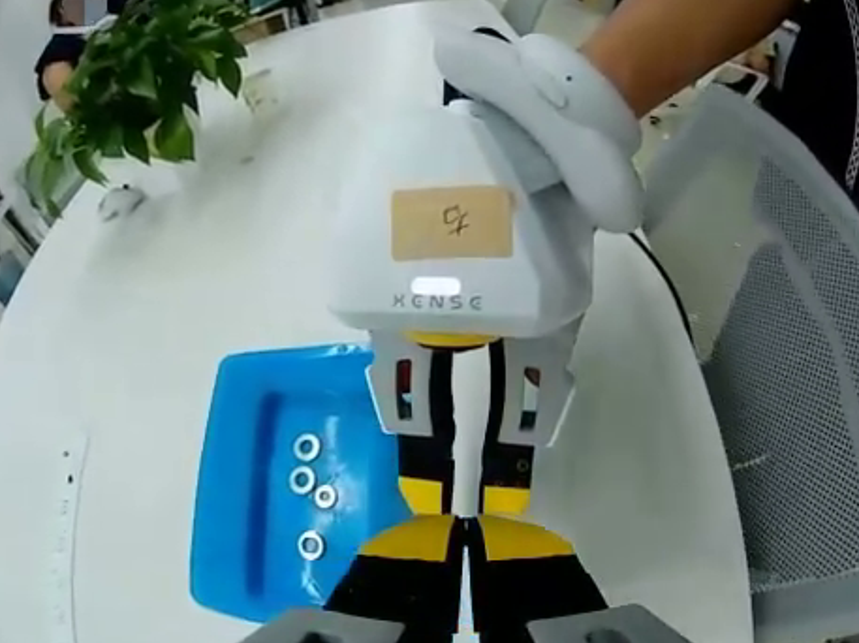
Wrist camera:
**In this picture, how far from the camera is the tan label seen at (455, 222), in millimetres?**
79 mm

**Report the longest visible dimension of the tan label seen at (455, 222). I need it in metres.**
0.026 m

